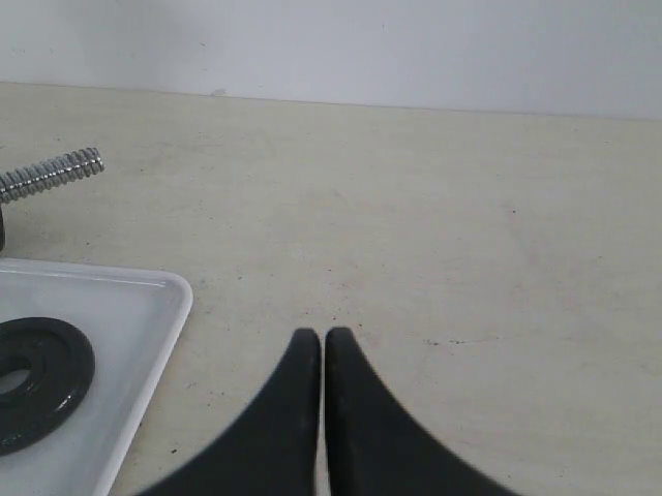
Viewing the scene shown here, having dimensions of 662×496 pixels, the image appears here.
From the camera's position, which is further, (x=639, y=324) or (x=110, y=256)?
(x=110, y=256)

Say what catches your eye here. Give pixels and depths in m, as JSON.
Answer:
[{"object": "plate", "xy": [32, 379], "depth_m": 0.298}, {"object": "tray", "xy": [145, 342], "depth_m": 0.343}]

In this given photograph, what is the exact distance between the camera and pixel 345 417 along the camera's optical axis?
0.260ft

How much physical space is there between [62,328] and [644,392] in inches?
14.63

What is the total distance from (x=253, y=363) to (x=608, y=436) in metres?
0.217

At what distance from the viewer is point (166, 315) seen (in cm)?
36.2

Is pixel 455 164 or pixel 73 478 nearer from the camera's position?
pixel 73 478

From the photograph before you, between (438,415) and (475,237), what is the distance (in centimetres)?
18.9

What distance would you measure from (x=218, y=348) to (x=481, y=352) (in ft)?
0.580

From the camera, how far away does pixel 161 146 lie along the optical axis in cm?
57.8

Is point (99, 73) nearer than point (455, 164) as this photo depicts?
No

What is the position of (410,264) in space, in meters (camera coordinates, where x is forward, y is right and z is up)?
(0.418, 0.066, -0.031)

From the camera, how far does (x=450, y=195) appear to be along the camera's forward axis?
0.506 meters

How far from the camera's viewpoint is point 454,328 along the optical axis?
0.363 metres

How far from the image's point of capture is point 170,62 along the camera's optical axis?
0.680m

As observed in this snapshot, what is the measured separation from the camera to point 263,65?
0.665m

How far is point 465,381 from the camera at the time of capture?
32.7 cm

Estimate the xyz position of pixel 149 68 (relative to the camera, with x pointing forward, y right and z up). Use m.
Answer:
(0.689, -0.241, 0.212)
